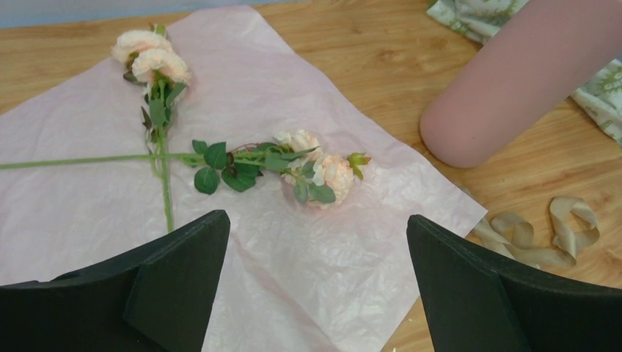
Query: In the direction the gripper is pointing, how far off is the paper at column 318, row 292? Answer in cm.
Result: 6.0 cm or so.
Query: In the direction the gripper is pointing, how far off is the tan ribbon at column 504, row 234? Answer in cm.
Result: 15.6 cm or so.
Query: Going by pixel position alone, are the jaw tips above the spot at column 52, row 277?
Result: Yes.
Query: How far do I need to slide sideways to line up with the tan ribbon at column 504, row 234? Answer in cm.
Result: About 27.1 cm right, I think.
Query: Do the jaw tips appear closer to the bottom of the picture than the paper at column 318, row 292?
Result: No.
